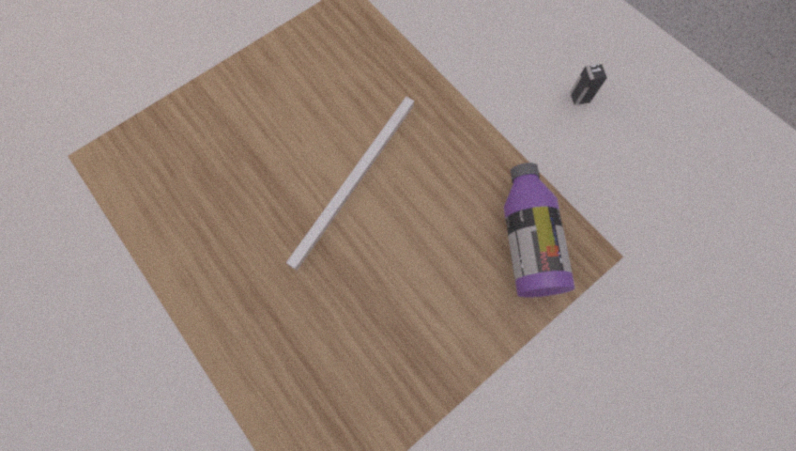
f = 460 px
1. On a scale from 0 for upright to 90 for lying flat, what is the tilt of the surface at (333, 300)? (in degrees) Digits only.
90
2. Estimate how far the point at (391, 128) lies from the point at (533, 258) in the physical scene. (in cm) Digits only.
22.3
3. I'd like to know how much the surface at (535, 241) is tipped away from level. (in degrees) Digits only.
21
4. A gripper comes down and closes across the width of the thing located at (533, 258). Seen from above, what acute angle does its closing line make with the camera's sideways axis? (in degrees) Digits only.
4
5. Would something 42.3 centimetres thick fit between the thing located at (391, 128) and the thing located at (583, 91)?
nope
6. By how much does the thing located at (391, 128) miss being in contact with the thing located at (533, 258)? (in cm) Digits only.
14.2
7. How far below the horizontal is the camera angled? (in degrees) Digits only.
71
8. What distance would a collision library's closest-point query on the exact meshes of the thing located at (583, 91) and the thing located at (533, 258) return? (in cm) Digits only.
11.6
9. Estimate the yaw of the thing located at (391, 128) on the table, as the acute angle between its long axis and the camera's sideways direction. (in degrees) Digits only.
58
